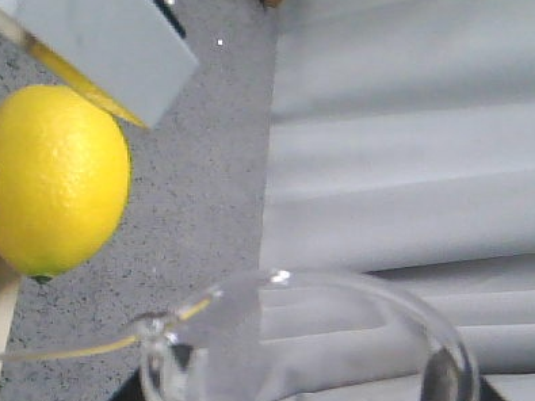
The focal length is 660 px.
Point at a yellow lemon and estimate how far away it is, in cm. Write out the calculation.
Location: (56, 152)
Endpoints: (43, 86), (65, 270)
Size in the image = √((65 - 43)² + (270 - 86)²) = 185 px
Physical size ≈ 8.1 cm
Distance from the camera = focal length · physical size / size in the image = 660 · 8.1 / 185 = 28.9 cm
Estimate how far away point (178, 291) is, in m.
0.51
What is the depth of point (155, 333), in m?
0.12
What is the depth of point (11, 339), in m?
0.34
